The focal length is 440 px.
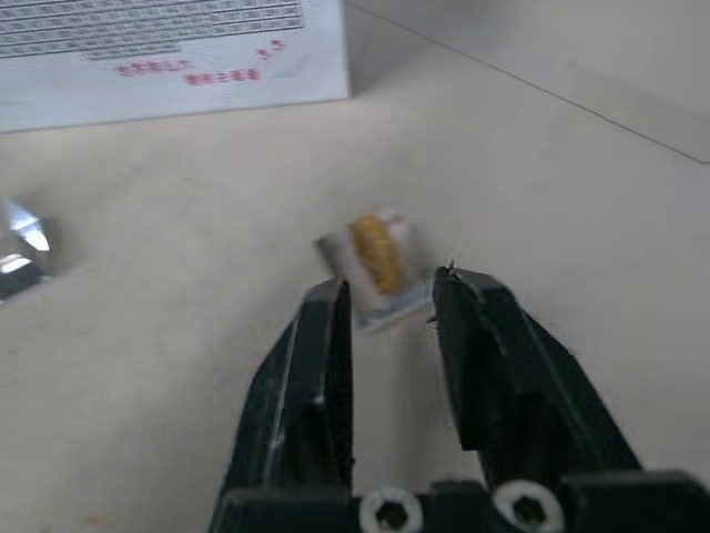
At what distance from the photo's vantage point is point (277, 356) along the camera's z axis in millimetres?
70

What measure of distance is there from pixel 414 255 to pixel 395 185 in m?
0.031

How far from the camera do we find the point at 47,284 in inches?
5.52

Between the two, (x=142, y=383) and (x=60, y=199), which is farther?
(x=60, y=199)

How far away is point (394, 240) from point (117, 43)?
122mm

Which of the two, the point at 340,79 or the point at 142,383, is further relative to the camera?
the point at 340,79

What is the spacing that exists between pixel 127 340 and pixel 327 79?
4.65 inches

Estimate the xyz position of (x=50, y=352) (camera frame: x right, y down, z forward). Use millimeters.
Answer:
(-91, 26, 129)

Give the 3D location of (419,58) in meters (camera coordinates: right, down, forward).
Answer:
(0.030, -0.092, 0.190)

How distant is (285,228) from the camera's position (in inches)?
5.90

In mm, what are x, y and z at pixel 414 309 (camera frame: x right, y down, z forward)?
(18, 13, 130)

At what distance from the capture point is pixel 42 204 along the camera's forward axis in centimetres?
15.6

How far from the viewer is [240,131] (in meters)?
0.175

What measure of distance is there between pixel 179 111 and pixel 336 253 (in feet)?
0.318

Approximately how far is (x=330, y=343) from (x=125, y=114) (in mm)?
160

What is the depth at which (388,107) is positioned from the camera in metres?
0.178

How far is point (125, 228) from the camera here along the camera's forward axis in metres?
0.151

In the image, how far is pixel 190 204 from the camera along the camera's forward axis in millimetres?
157

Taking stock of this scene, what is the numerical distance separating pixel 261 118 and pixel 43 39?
0.258ft

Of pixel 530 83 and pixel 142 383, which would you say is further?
pixel 530 83

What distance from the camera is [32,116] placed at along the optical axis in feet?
0.576
